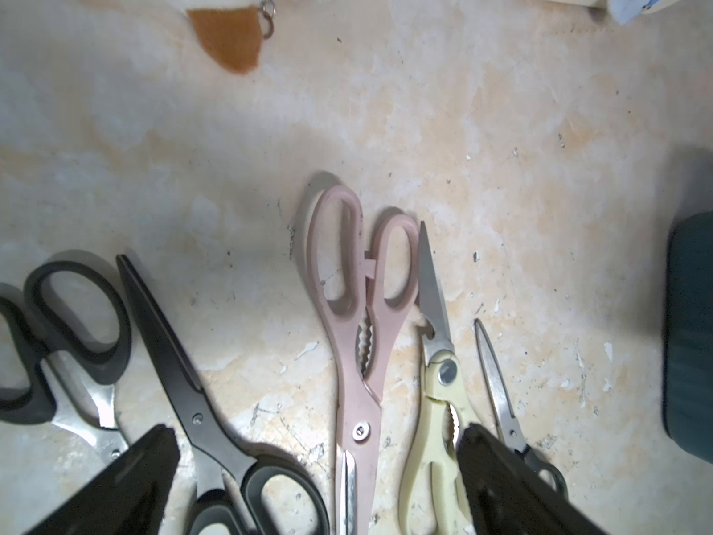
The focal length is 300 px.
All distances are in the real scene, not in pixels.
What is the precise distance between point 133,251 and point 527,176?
0.256 metres

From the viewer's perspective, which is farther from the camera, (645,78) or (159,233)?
(645,78)

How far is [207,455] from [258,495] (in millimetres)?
33

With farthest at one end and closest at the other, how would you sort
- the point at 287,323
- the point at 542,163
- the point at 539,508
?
the point at 542,163
the point at 287,323
the point at 539,508

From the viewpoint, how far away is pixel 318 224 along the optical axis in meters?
0.153

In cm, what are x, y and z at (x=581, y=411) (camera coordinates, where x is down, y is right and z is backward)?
(11.3, 18.6, -27.1)

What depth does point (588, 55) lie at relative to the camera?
0.267 m

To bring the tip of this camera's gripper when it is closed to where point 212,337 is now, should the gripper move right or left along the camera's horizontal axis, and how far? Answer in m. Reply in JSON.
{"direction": "left", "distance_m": 0.059}

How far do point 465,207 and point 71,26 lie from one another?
0.219m

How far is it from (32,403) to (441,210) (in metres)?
0.220

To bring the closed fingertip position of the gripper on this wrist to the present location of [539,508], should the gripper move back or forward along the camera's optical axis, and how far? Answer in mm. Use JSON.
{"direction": "back", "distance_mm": 20}

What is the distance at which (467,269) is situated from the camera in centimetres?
21.1

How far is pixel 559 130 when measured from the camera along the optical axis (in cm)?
25.2

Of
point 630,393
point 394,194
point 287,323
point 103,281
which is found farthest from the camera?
point 630,393

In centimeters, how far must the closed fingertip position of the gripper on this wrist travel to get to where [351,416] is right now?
7.3

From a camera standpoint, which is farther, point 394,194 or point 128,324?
point 394,194

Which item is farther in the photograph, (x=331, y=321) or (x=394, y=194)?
(x=394, y=194)

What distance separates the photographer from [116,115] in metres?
0.117

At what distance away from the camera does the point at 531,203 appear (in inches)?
9.39

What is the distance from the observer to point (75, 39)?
0.110 m

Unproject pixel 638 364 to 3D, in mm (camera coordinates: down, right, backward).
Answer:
(85, 262, -310)

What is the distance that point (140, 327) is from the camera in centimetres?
11.8

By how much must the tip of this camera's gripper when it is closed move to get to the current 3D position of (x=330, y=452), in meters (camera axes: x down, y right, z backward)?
(0.047, -0.005, -0.073)

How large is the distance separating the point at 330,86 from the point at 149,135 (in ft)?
0.309

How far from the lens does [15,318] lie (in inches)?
3.93

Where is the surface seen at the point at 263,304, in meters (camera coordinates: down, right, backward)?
(0.018, -0.048, -0.148)

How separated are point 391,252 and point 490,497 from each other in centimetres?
11.8
